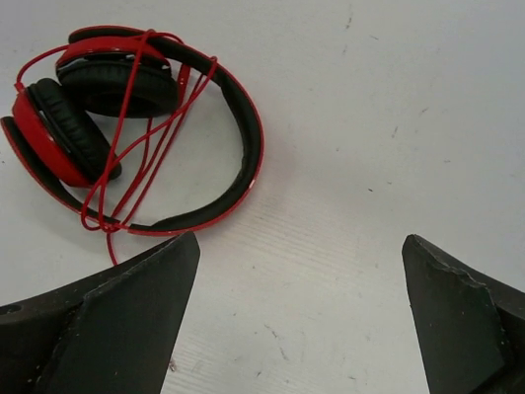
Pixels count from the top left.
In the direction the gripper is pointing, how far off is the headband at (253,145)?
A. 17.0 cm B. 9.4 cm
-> A
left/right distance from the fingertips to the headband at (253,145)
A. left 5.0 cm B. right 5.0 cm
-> A
